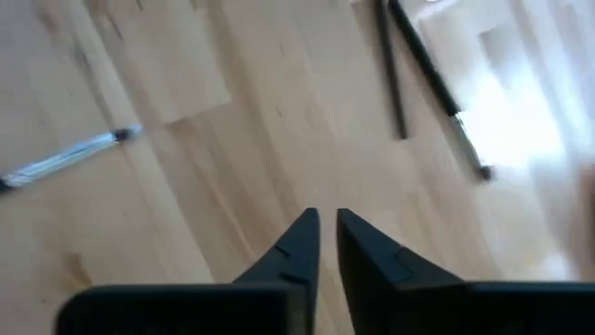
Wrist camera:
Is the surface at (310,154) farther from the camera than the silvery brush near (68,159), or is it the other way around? The surface at (310,154) is further away.
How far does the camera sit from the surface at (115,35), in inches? Depth: 5.4in.
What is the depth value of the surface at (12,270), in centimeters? The camera is 11.9cm from the surface at (12,270).
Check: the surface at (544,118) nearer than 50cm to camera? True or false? True.
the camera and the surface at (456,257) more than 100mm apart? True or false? True.
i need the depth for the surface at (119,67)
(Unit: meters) Roughly 0.138m from the viewpoint.
